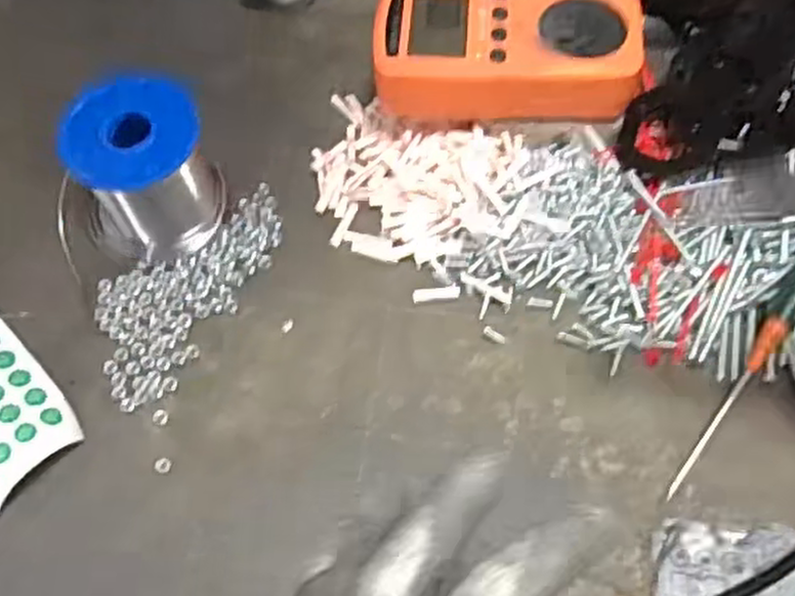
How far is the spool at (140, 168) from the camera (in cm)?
38.3
